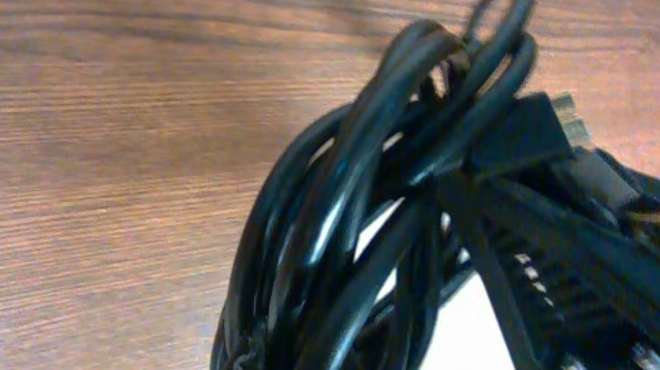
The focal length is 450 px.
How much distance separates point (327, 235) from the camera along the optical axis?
0.089 metres

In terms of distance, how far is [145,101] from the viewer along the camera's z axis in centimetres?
19.5

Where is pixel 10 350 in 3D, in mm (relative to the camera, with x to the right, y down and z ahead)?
(-136, 70, 179)

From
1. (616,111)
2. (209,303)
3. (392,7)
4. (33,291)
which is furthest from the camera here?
(616,111)

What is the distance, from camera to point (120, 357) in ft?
0.657

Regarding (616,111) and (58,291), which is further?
(616,111)

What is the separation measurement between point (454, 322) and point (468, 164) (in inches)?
7.83

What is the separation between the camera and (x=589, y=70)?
33.7 cm

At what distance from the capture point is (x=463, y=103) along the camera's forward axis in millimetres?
125

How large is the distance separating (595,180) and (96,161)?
18.5 centimetres

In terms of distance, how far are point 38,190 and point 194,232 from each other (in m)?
0.069

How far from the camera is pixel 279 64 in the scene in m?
0.223

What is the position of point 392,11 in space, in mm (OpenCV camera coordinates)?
(35, -98, 251)

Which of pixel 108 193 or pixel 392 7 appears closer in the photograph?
pixel 108 193

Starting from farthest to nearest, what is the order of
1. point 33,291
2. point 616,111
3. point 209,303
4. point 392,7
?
point 616,111 > point 392,7 > point 209,303 > point 33,291

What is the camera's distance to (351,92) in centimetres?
24.4

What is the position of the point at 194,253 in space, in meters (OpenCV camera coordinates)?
(-0.066, 0.033, 0.212)

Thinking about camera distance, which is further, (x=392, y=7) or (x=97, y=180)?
(x=392, y=7)

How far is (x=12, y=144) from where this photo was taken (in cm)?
17.2

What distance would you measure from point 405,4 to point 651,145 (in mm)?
268

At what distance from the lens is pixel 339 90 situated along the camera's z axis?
24.0 cm

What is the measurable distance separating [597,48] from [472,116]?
28.0 centimetres

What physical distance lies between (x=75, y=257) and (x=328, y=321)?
0.501 feet
